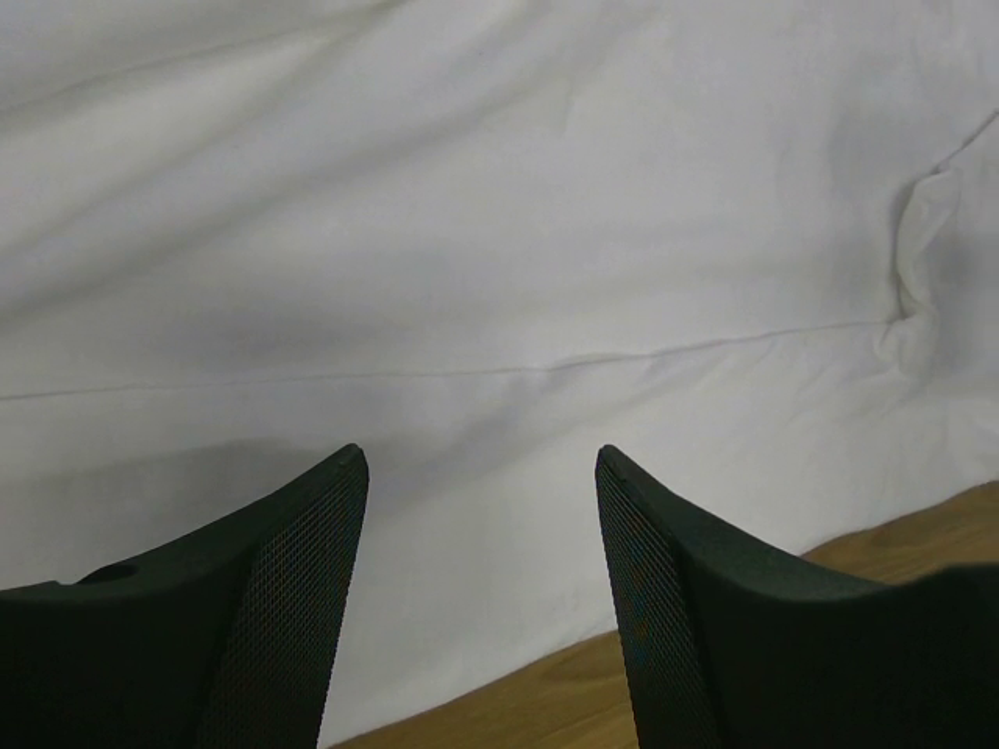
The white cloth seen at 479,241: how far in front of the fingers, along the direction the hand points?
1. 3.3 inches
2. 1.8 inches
1.

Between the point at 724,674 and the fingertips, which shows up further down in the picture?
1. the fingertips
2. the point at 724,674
2.

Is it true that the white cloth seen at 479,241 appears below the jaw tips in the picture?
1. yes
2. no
2.

